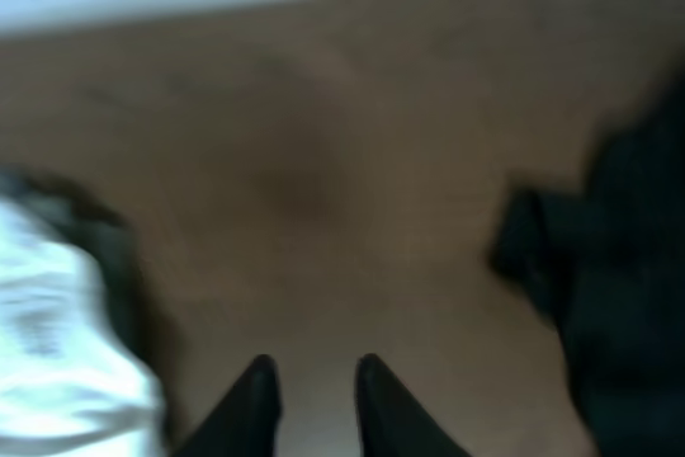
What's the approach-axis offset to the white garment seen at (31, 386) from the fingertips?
0.114 m ahead.

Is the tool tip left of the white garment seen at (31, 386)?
No

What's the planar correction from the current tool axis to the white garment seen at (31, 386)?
It's 0.178 m left and 0.128 m down in the gripper's frame.

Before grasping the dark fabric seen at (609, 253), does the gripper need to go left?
No

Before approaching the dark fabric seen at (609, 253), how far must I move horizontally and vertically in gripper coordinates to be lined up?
To center the dark fabric seen at (609, 253) on the tool axis, the gripper moves 0.289 m right and 0.127 m down.

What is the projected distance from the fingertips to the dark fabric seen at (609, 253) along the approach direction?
About 0.283 m.

